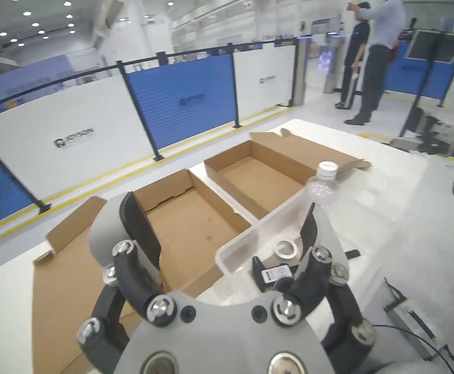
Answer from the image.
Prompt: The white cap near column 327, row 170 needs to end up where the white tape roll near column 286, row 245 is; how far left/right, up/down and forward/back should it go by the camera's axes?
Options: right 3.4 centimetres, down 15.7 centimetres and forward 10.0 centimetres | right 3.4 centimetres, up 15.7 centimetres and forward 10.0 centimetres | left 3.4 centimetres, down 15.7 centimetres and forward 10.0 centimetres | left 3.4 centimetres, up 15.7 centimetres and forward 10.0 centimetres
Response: left 3.4 centimetres, down 15.7 centimetres and forward 10.0 centimetres

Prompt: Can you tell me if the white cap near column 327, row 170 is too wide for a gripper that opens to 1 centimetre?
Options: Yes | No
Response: Yes

